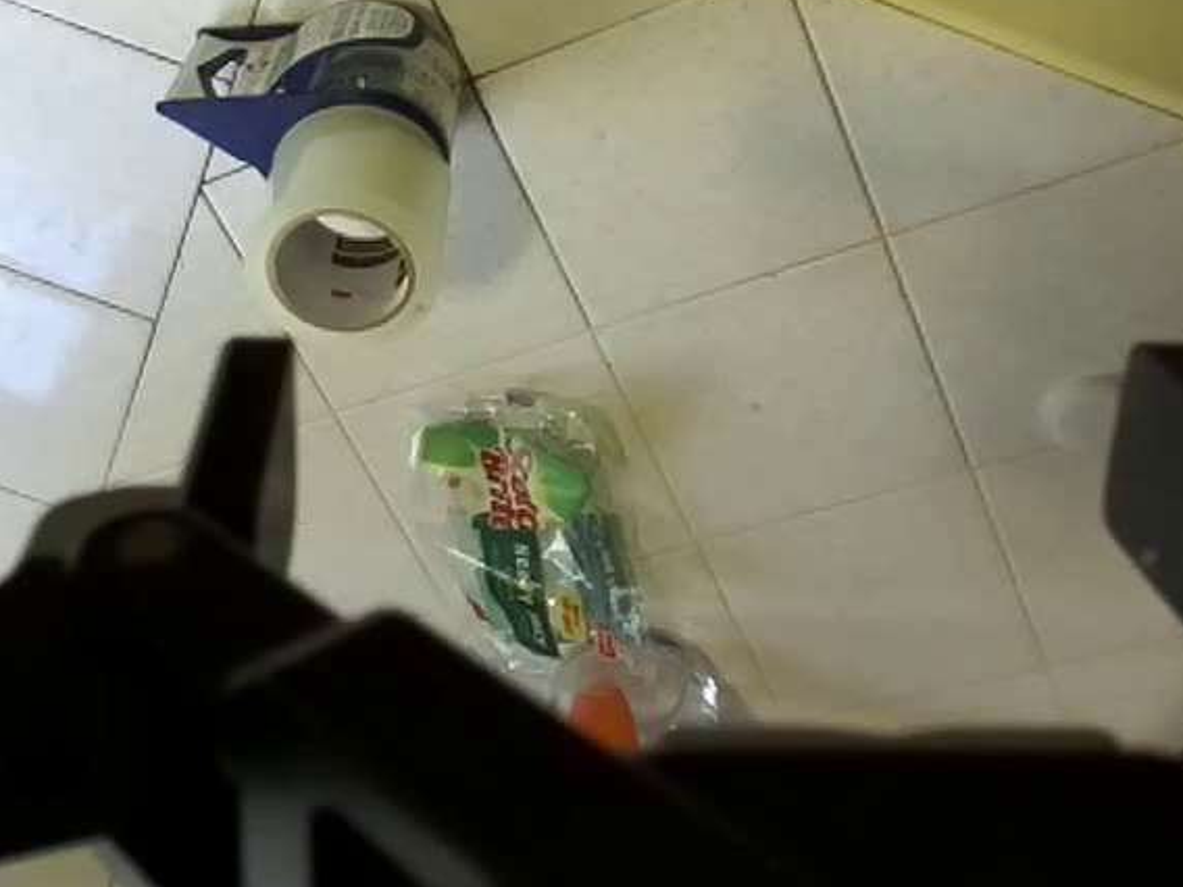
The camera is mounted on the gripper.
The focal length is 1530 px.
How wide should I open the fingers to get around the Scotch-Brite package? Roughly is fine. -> 7 centimeters
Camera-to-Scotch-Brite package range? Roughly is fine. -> 57 centimeters
